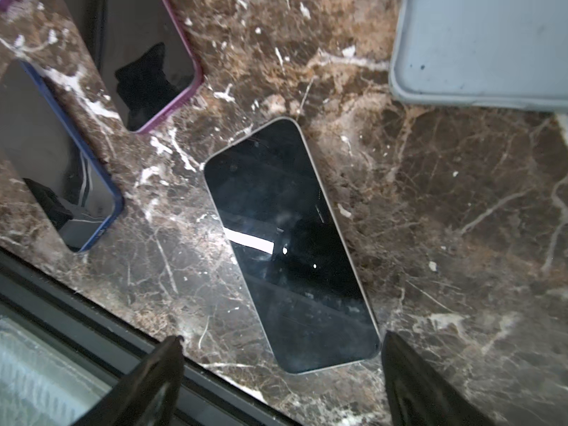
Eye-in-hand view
the point at column 453, row 369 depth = 139 millimeters.
farther object (the point at column 335, row 244 | the point at column 32, row 65) = The point at column 32, row 65.
the point at column 332, row 206 z distance from camera = 149 millimeters.
